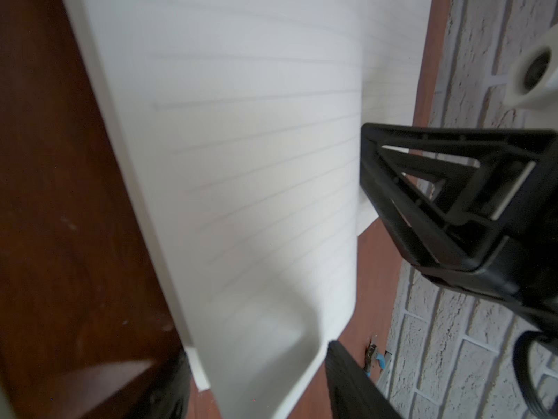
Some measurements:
Are my finger tips less than 44mm off from the notebook? Return a boolean.
False

